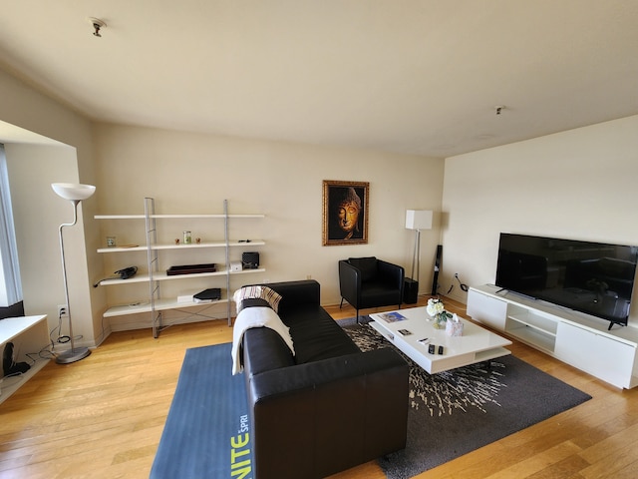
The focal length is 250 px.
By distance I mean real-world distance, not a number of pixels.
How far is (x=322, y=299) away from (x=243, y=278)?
1264 mm

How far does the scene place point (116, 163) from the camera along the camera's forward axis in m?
2.95

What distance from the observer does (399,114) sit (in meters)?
2.45

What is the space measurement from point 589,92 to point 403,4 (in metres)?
1.85

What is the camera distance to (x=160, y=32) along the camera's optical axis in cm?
134

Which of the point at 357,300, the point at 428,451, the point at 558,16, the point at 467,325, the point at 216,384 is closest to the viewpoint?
the point at 558,16

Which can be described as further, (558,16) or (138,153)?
(138,153)

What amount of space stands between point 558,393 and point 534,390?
6.7 inches

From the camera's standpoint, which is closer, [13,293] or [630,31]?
[630,31]

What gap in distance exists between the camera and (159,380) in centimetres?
227

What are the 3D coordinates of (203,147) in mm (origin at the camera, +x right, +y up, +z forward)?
(-1453, 1163, 3215)

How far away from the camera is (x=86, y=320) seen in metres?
2.72

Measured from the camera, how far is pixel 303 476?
4.28ft

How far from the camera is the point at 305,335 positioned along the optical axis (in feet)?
7.50

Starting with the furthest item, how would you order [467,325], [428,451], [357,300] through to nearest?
[357,300], [467,325], [428,451]

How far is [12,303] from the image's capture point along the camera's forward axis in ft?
8.10

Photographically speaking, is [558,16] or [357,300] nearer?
[558,16]

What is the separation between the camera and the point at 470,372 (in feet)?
7.88

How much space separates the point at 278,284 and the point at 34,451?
6.55 feet

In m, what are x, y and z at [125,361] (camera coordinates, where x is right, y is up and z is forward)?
(-1.93, -1.21, 2.53)

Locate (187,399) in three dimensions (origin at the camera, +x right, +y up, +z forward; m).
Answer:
(-1.05, -1.28, 2.03)

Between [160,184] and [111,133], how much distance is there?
2.36ft

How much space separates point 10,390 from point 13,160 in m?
2.03
